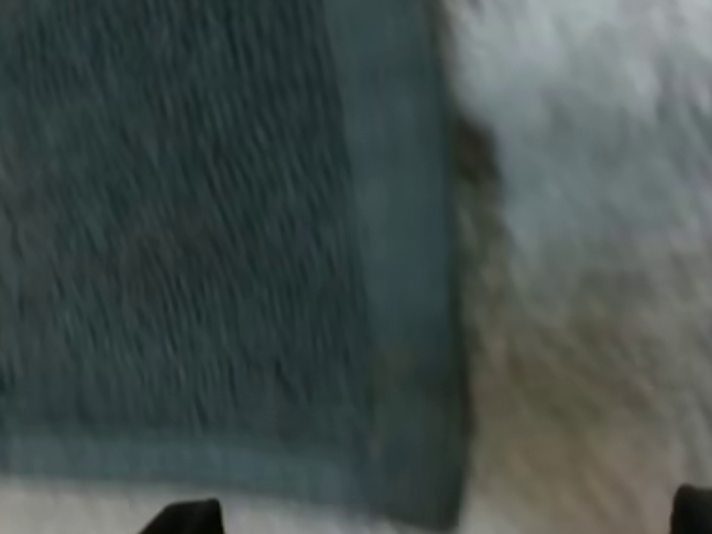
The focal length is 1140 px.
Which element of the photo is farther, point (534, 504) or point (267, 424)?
point (267, 424)

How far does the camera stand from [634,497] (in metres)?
0.136

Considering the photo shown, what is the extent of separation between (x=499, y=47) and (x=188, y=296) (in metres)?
0.064

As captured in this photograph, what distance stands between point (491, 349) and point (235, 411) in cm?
4.7

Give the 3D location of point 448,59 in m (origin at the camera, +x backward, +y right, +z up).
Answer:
(-0.138, 0.011, 0.025)

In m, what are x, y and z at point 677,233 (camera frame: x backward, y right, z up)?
(-0.126, 0.035, 0.004)

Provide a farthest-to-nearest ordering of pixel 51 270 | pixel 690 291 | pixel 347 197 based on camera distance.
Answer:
1. pixel 51 270
2. pixel 347 197
3. pixel 690 291

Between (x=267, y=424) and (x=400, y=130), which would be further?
(x=267, y=424)

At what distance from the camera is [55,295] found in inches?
7.43

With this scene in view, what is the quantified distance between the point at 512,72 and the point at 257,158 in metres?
0.042

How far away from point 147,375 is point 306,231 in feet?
0.134

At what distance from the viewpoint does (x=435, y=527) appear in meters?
0.155

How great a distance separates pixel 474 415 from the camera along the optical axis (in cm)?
14.7

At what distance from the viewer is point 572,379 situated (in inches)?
5.38

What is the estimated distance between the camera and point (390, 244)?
5.90 inches

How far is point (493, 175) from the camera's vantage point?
0.450 feet

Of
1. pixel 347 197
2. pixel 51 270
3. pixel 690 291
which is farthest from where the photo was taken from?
pixel 51 270

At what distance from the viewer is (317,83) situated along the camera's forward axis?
151 mm

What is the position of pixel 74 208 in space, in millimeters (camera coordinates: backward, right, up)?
(-182, -44, 9)

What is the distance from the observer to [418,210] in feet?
0.478

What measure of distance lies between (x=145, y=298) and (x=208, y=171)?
0.99 inches
